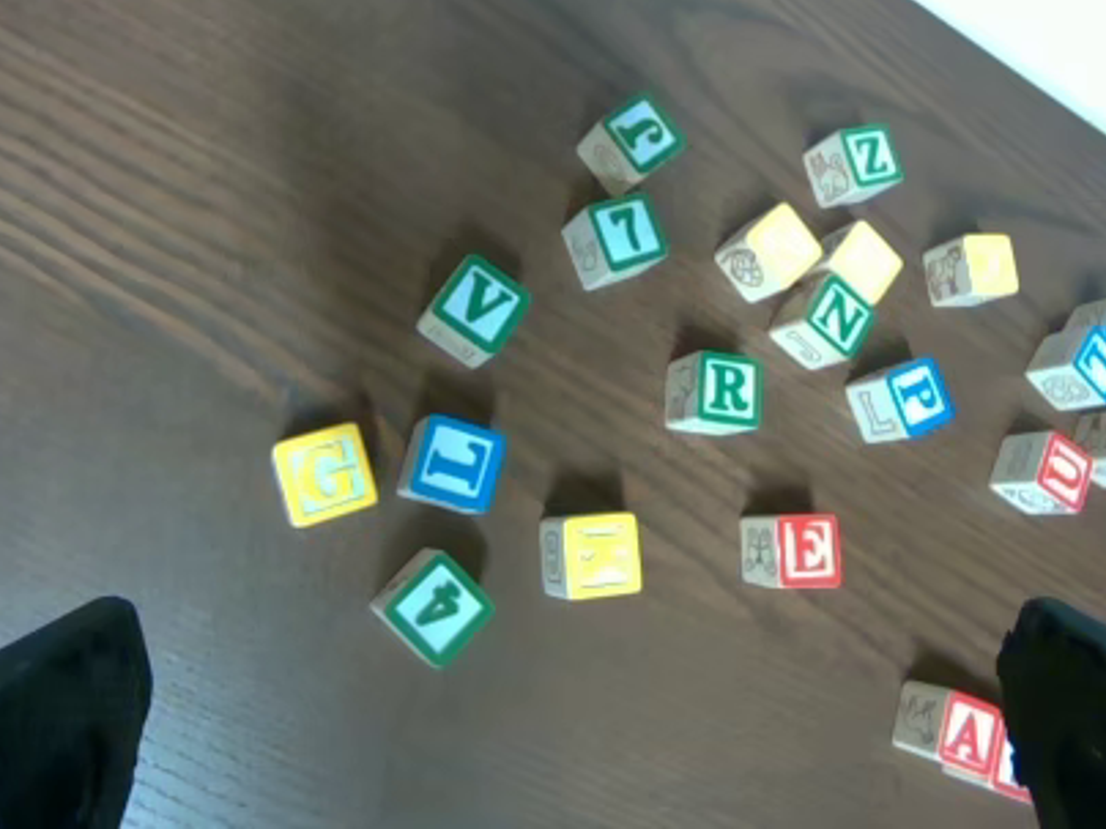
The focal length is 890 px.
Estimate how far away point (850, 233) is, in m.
0.408
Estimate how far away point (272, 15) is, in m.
0.367
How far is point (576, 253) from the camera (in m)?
0.385
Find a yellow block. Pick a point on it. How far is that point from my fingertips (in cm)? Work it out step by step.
Where the fingertips would meet: at (558, 652), depth ≈ 9.5 cm
Yellow block: at (863, 258), depth ≈ 40.7 cm
Ahead = object depth − fingertip depth = 40.7 − 9.5 = 31.2 cm
Right of the fingertips ≈ 13.6 cm
Down from the fingertips ≈ -7.0 cm
Distance = √(ahead² + right² + down²) = √(31.2² + 13.6² + (-7.0)²) = 34.7 cm
